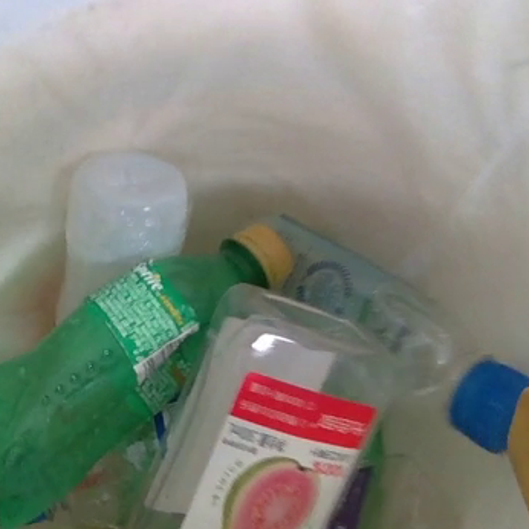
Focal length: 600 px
> The pale bag liner — how much sideways and how much up or down to line up, in inches? A rough figure will do.
3 right and 1 up
> Is the arm lined up on the tan cap @ 259,248, give or take 2 in?
no
> What vertical jog, in the gripper's own frame, puts the fingertips in line with the red-and-white guava label, in inches? A rough figure will do.
4 down
> What's the distance from the claw tips to the crumpled green bottle, in inches? A rough figure will do. Just the number.
5
> Work out how far left or right the red-and-white guava label is from the claw. Give it in inches. A rough figure will do.
1 right
> Where is the blue cap @ 488,402 left-right relative to the gripper fingers, and how far, in inches? A rough figure will do.
4 right
> Report the distance the red-and-white guava label lies ahead of the fingertips along the gripper's heading. Give it in inches. A rough figure will do. Just the number.
3
